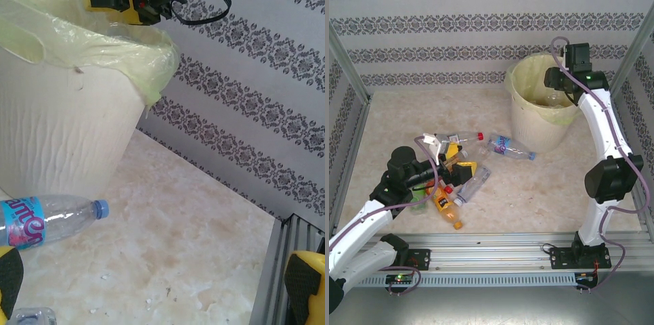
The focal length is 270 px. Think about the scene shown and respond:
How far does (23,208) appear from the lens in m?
0.340

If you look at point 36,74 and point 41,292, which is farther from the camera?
point 41,292

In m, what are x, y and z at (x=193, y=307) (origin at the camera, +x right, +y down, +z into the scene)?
(0.048, 0.219, 0.402)

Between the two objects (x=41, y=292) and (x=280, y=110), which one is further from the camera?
(x=280, y=110)

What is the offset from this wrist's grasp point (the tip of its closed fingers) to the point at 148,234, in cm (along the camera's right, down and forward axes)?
(-2.2, 9.6, 39.1)

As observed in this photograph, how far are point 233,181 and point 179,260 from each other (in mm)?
396

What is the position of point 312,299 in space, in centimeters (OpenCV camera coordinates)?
(4.6, 4.2, 8.2)

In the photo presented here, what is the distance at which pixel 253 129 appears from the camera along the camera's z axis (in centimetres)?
72.3

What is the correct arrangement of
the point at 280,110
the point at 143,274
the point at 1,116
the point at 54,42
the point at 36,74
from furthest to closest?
the point at 280,110 > the point at 143,274 > the point at 1,116 > the point at 36,74 > the point at 54,42

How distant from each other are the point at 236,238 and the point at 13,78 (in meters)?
0.497

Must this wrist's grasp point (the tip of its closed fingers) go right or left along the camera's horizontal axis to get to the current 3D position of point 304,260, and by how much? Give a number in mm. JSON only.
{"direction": "right", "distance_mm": 48}

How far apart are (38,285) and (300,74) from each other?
2.219ft

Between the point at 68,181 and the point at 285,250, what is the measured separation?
49.9cm

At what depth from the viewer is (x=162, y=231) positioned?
50.2cm

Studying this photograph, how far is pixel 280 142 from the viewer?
0.703 metres

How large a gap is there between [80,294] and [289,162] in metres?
0.595

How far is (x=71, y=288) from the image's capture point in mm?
354

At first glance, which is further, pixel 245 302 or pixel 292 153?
pixel 292 153

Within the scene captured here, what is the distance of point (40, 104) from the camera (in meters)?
0.323

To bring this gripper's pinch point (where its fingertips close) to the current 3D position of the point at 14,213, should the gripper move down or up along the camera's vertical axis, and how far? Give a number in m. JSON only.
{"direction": "down", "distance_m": 0.030}

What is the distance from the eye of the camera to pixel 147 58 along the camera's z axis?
0.327 m

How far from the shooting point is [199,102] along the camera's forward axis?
0.770 metres

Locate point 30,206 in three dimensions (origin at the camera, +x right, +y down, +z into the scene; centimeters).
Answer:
(-17.7, 5.9, 34.8)

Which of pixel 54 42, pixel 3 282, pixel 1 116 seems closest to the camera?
pixel 3 282

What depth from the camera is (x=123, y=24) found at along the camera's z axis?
1.607ft

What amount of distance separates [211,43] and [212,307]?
612 millimetres

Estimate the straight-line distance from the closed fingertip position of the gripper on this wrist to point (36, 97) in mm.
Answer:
293
